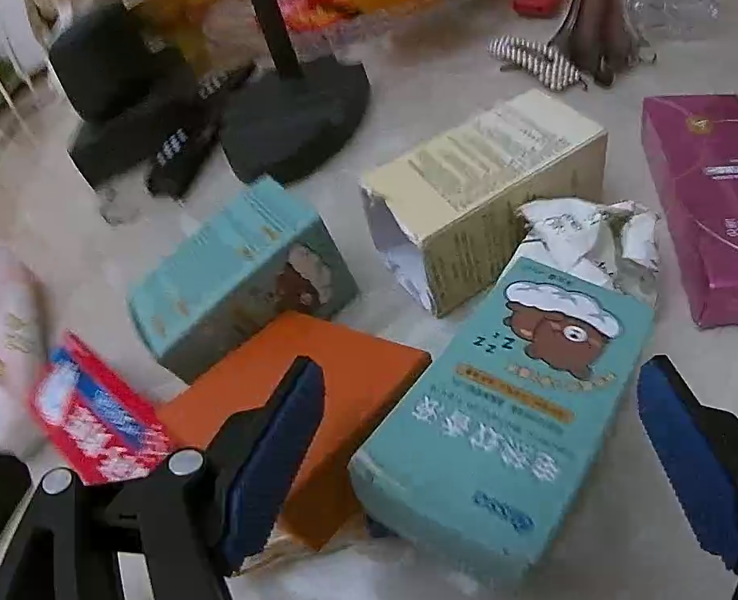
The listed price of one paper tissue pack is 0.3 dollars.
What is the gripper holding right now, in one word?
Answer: Nothing
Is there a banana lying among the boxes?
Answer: No, there is no banana among the boxes.
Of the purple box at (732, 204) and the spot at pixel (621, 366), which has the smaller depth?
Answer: The spot at pixel (621, 366)
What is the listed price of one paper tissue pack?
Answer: 0.3 dollars
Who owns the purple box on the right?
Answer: Can't tell from the photo.
